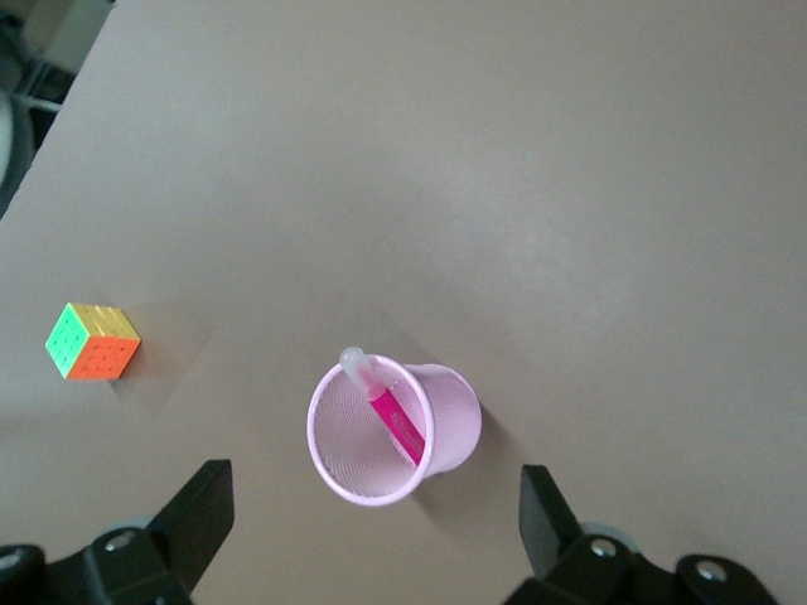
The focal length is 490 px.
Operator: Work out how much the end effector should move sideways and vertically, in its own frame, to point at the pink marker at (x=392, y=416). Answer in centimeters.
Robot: Right by 0.1 cm and down by 2.3 cm.
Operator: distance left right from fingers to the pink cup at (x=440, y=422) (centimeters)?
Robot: Right by 3.0 cm.
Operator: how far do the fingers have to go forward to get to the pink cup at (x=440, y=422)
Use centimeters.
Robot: 12.9 cm.
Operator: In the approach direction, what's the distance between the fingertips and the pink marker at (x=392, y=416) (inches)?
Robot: 6.2 in.
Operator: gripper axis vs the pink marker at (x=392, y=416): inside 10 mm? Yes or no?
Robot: No.
